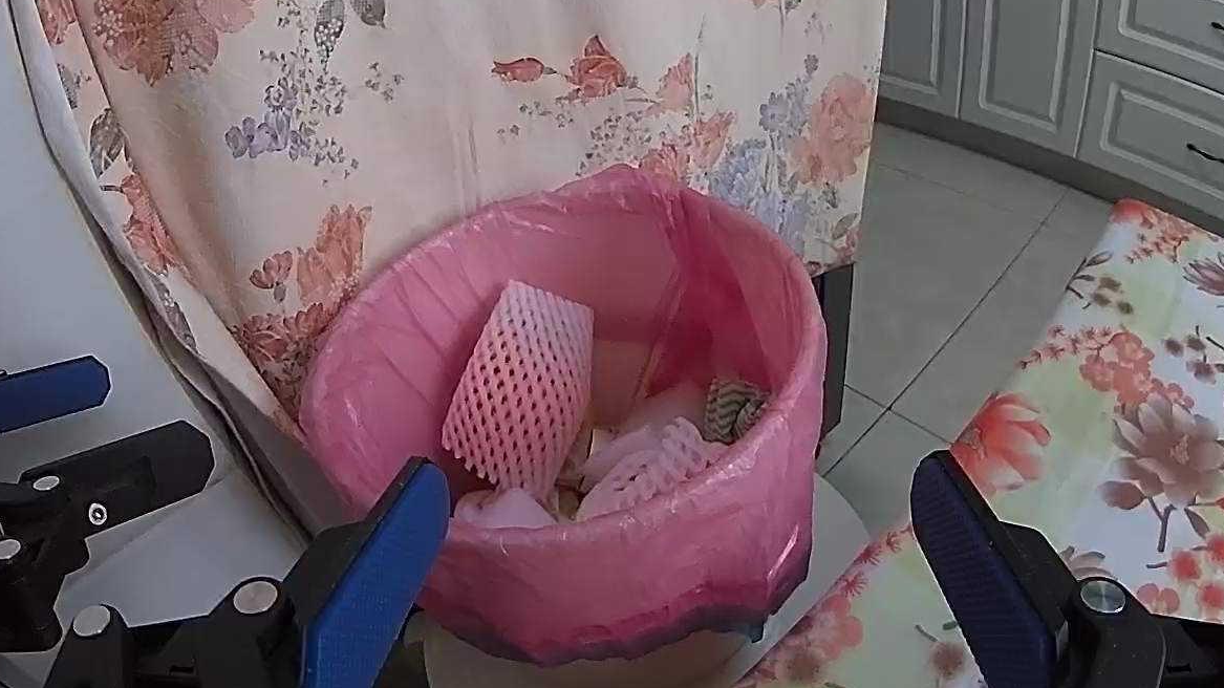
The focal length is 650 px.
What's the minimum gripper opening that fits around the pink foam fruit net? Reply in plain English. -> Approximately 7.5 centimetres.
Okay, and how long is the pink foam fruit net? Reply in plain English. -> I'd put the pink foam fruit net at 11.8 centimetres.
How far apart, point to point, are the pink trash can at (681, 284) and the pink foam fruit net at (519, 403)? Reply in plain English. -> Estimated: 11.7 centimetres.
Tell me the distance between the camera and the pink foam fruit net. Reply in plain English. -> I'd estimate 35.8 centimetres.
